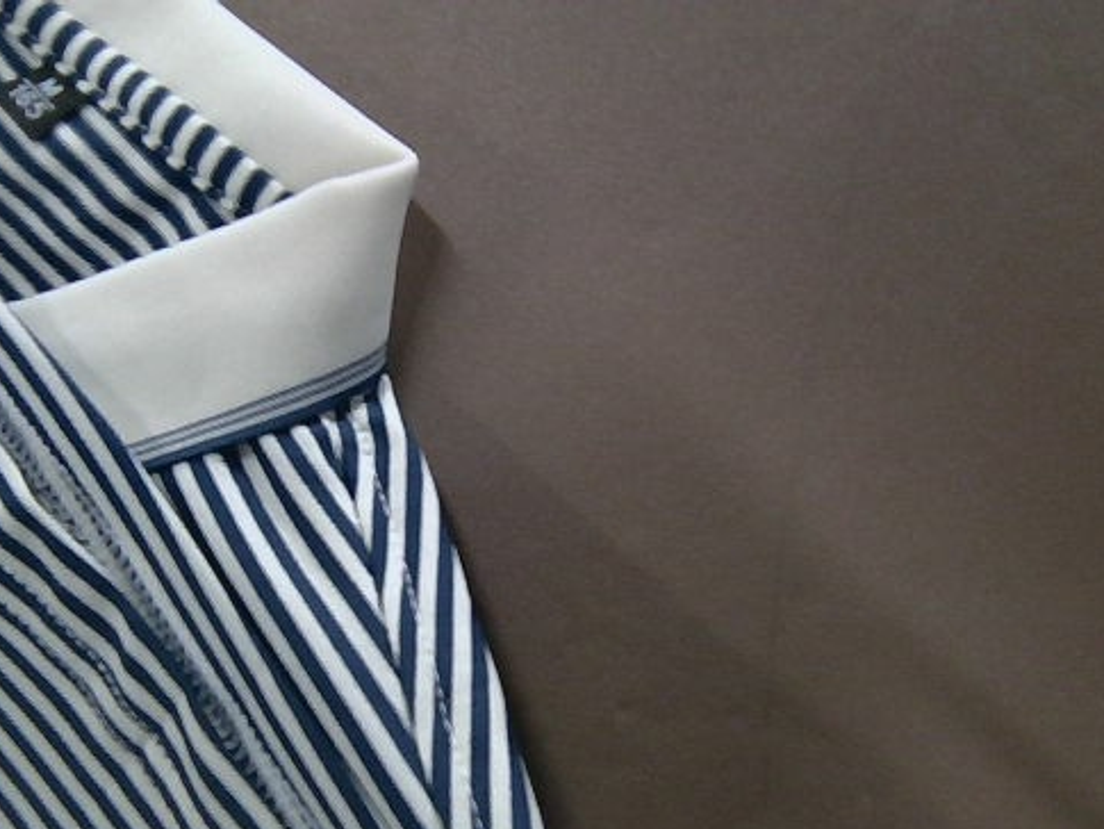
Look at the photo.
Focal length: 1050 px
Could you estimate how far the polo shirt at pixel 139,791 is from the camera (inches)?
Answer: About 7.6 in.
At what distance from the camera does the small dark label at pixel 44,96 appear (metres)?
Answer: Around 0.213 m.
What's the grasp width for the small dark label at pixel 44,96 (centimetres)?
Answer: 1.3 cm
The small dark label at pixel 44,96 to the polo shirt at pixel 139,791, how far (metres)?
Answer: Close to 0.140 m.
